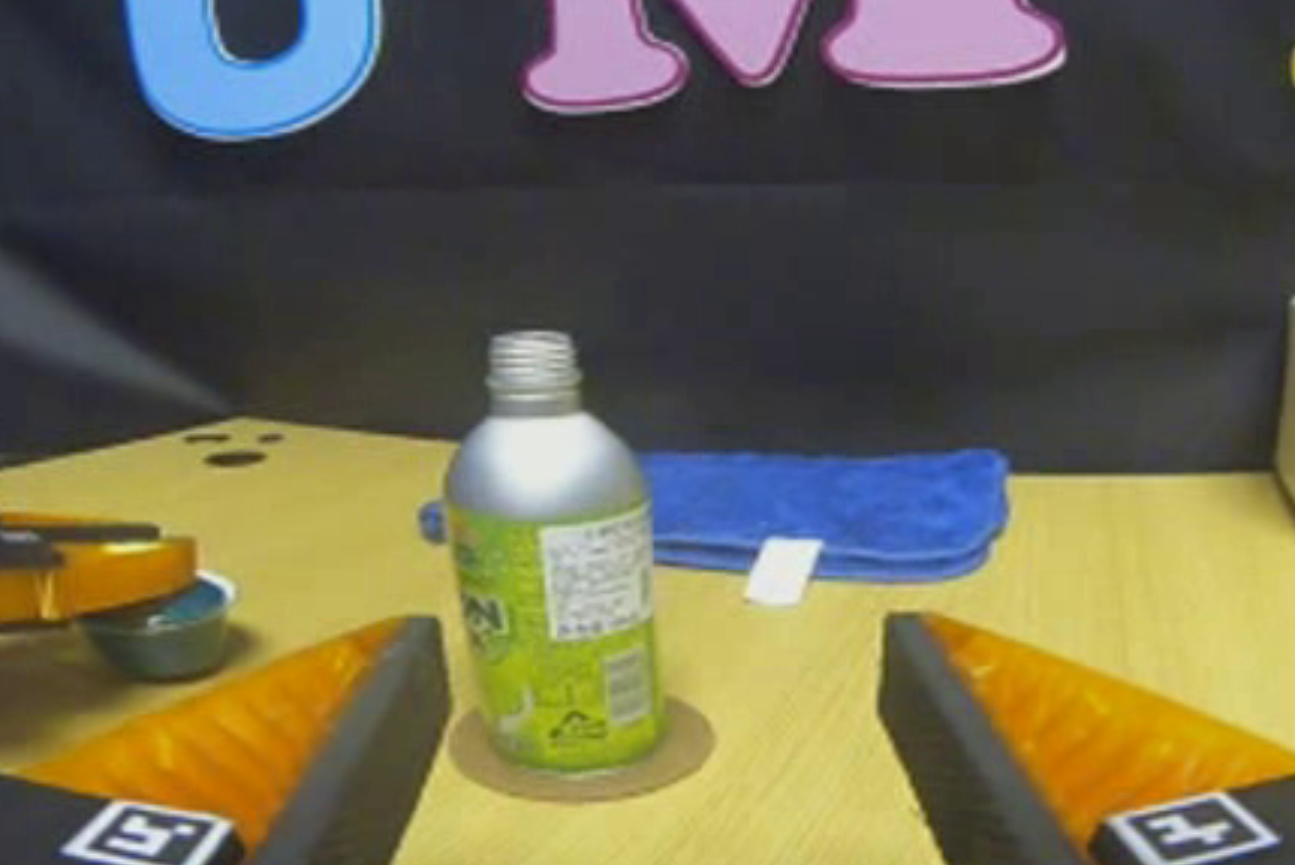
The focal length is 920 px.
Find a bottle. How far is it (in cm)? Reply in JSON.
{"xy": [540, 492], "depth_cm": 27.0}
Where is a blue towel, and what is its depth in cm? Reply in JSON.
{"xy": [901, 507], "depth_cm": 52.6}
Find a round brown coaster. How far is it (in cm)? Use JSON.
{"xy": [688, 742], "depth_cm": 31.5}
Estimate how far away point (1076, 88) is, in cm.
50.1
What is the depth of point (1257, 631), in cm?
32.8
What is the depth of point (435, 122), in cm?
64.9
